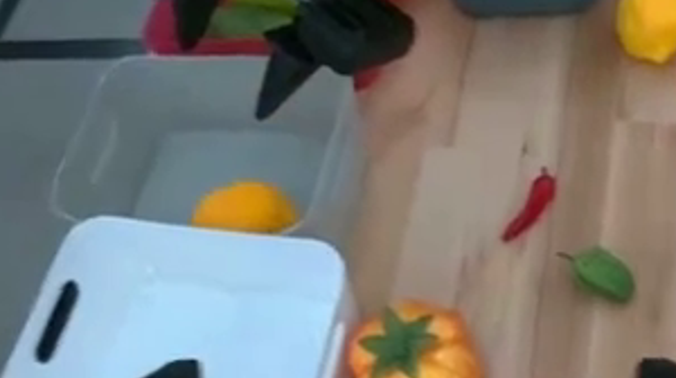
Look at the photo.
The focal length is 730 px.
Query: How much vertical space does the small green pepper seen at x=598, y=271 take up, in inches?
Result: 0.9in
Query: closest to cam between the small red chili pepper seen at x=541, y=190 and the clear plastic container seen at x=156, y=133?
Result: The small red chili pepper
